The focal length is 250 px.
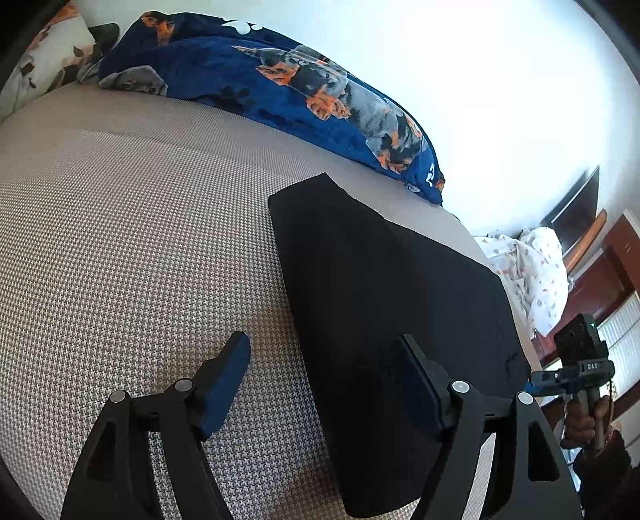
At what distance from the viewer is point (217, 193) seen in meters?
0.162

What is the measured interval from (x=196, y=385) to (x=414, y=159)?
61.7 cm

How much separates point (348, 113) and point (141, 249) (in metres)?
0.441

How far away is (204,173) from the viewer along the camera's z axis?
16.9cm

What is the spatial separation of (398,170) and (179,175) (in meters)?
0.503

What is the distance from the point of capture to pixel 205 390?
65 mm

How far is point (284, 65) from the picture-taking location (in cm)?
30.2

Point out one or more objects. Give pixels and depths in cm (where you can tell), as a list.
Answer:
- bed (132, 224): 10.9 cm
- pants (384, 304)
- blue dog-print blanket (304, 92): 34.9 cm

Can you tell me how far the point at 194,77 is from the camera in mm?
265

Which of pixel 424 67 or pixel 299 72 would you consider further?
pixel 424 67

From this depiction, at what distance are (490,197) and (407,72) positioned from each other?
2.159 feet

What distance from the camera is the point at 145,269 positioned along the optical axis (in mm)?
101

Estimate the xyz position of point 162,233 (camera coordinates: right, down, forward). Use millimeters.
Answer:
(-92, -19, 118)

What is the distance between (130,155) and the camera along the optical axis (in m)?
0.136

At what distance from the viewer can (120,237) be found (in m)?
0.100

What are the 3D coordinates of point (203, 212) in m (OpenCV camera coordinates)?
(-0.078, -0.035, 0.145)

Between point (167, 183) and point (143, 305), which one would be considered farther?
point (167, 183)

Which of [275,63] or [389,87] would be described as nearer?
[275,63]
